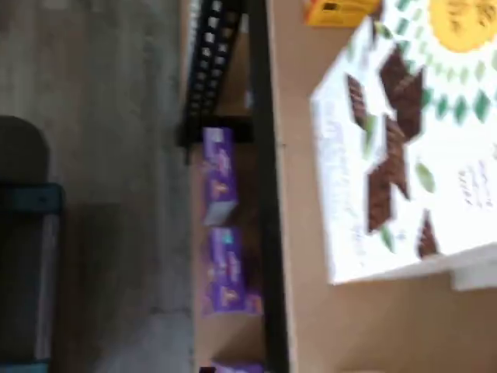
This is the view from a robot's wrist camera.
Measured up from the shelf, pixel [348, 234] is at 0.042 m.
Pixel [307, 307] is 0.000 m above the shelf.
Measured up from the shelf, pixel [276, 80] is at 0.000 m.
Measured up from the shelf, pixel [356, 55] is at 0.084 m.
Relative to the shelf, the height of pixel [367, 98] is 0.090 m.
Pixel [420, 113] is 0.134 m above the shelf.
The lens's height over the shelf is 0.306 m.
